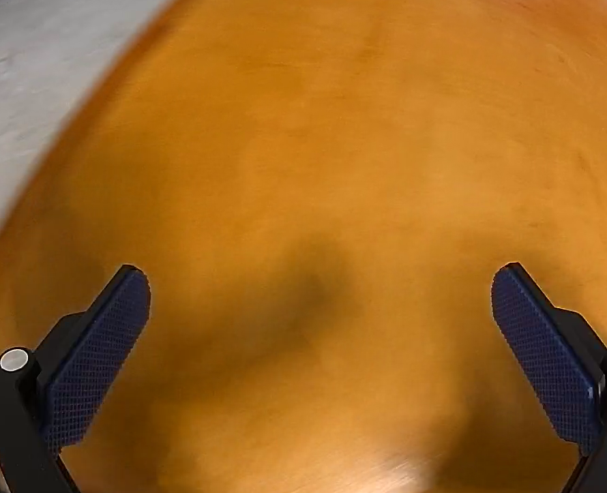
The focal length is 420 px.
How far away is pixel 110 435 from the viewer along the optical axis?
0.130m

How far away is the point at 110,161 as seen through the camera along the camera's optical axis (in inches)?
6.64

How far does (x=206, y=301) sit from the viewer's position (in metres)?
0.156

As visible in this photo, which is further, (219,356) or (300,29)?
(300,29)

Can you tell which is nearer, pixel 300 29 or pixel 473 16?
pixel 300 29

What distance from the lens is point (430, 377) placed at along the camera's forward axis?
0.161 meters

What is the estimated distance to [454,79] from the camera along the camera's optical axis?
0.753 feet

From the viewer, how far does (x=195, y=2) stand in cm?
21.6

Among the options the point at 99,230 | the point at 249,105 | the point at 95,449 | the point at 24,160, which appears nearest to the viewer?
the point at 95,449

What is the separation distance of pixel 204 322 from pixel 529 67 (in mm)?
272

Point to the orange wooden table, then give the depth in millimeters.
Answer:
(390,137), 202 millimeters

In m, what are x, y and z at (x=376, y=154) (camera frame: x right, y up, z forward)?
(0.035, 0.044, 0.197)

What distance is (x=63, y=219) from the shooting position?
0.155 metres

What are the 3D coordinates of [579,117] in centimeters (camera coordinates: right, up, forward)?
(19.8, 8.4, 24.5)

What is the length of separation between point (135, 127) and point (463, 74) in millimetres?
195

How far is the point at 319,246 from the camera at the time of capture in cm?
17.3

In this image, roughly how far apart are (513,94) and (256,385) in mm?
230

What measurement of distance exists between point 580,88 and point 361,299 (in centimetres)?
25.4
